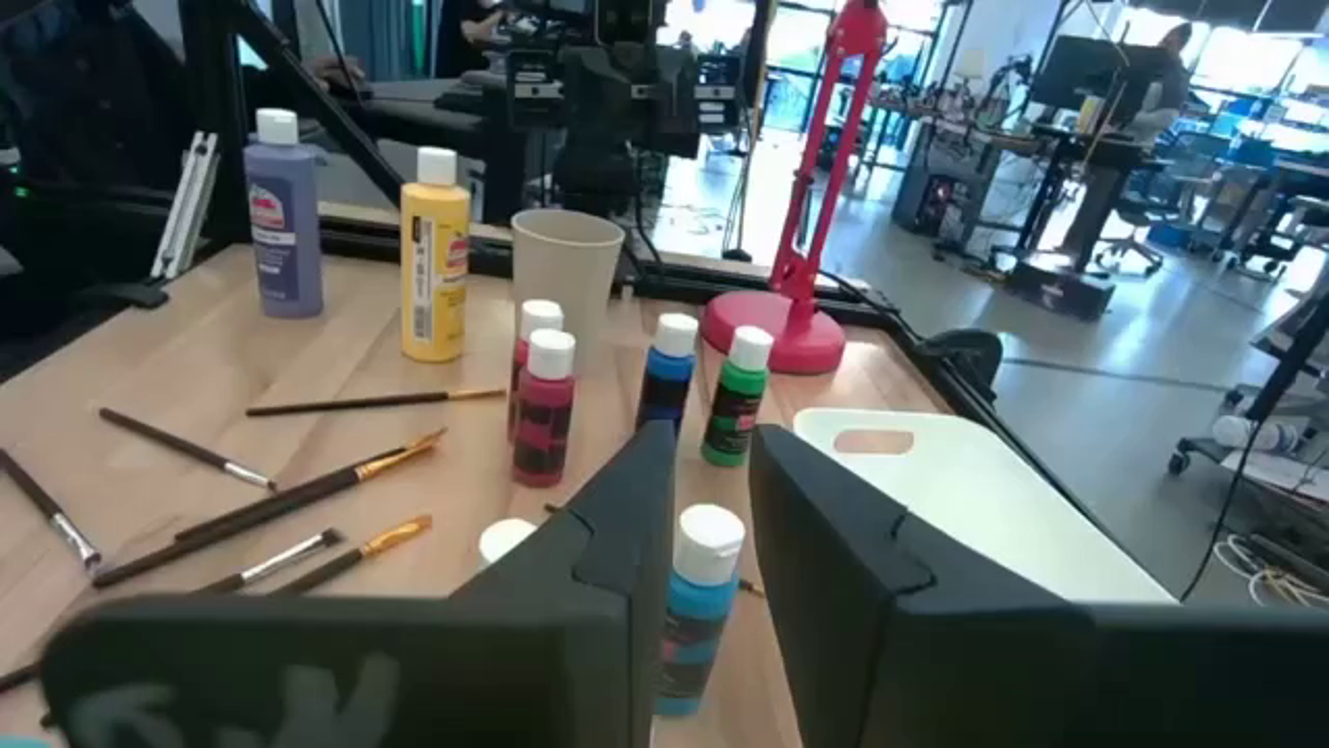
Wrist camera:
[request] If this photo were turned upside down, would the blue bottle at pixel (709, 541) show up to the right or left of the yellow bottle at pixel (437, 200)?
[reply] left
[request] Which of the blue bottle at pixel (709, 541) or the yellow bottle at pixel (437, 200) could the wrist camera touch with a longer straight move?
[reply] the yellow bottle
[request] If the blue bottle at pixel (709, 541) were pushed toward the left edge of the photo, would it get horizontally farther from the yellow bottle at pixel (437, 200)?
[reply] no
